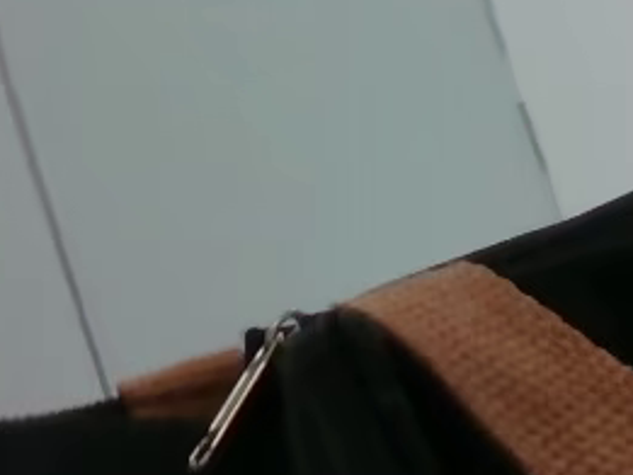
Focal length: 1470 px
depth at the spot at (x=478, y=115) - 87.5 cm
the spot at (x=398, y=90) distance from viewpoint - 81.5 cm
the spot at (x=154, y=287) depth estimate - 63.1 cm
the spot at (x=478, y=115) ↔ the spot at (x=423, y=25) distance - 6.6 cm
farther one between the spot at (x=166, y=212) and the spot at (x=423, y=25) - The spot at (x=423, y=25)
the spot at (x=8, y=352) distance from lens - 55.9 cm
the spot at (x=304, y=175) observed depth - 73.3 cm
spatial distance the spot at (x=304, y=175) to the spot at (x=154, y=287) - 13.1 cm
